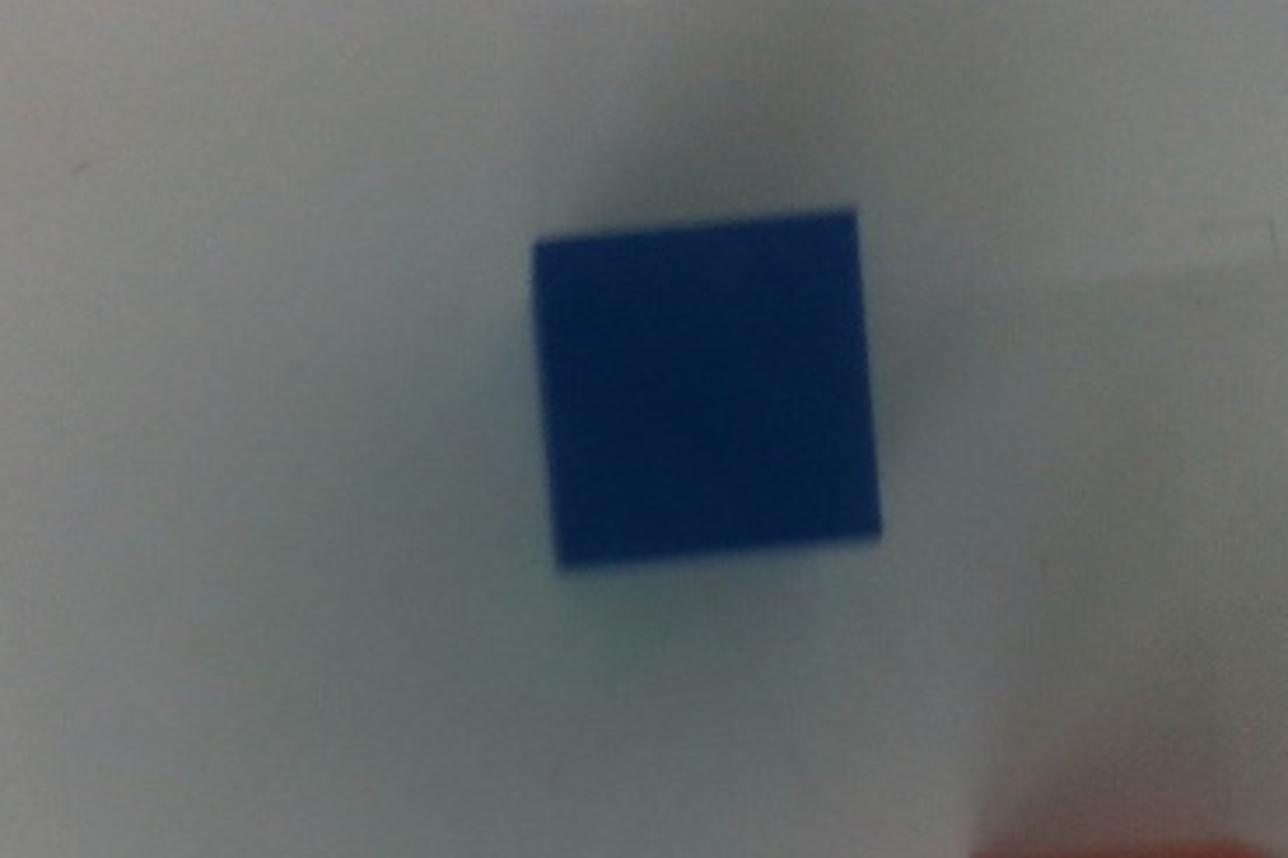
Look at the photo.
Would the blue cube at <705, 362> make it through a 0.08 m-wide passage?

Yes

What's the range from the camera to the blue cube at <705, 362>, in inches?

~9.3 in

